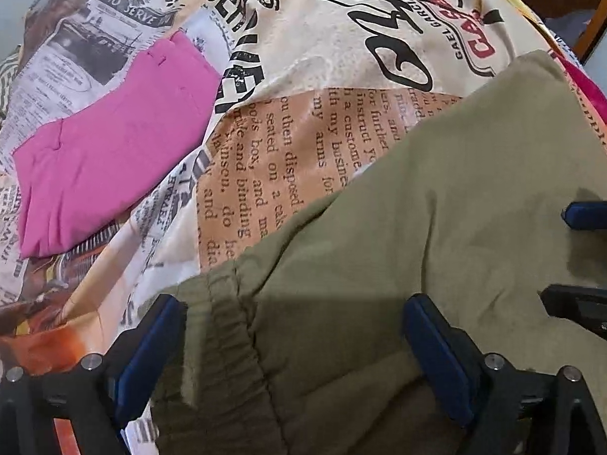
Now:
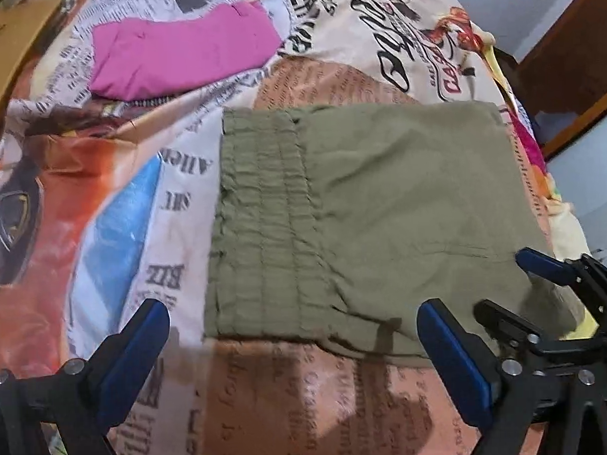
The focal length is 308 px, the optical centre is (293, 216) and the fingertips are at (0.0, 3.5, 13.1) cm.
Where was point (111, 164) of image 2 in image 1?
[80, 344]
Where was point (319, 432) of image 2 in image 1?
out of view
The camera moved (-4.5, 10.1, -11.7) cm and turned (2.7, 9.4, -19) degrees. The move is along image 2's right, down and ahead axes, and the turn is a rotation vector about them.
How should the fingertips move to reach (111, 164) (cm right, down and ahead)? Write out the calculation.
Match in image 1: (80, 344)
Lens distortion: too large to triangulate
Depth ≈ 27.2 cm
Right of the camera ≈ -18.6 cm
Down from the camera ≈ -5.3 cm
Offset = (right, down, depth) - fingertips = (-18.6, -5.3, 27.2) - (0.0, 3.5, 13.1) = (-18.6, -8.8, 14.1) cm
Between the fingers? no
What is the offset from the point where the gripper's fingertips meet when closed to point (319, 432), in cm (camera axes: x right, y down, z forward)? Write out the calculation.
Match in image 1: out of view, so can't triangulate
Depth ≈ 12.0 cm
Right of the camera ≈ 1.3 cm
Down from the camera ≈ 10.4 cm
Offset = (right, down, depth) - fingertips = (1.3, 10.4, 12.0) - (0.0, 3.5, 13.1) = (1.3, 6.9, -1.1) cm
Between the fingers? no
